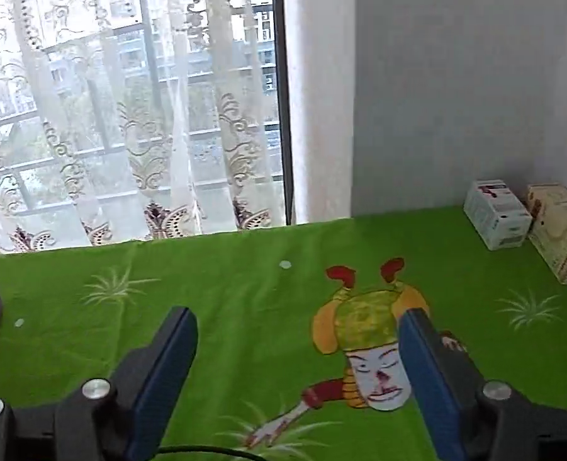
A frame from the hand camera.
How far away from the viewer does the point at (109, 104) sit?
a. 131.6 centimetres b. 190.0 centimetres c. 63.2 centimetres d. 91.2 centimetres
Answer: c. 63.2 centimetres
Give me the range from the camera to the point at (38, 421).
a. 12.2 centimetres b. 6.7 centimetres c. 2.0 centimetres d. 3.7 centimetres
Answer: b. 6.7 centimetres
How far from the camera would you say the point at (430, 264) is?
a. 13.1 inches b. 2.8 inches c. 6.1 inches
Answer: a. 13.1 inches
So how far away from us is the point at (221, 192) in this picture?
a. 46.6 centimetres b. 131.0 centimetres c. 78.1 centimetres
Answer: c. 78.1 centimetres
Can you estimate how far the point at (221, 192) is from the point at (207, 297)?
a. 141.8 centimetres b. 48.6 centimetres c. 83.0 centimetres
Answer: b. 48.6 centimetres
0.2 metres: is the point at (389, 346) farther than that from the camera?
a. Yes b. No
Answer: a. Yes
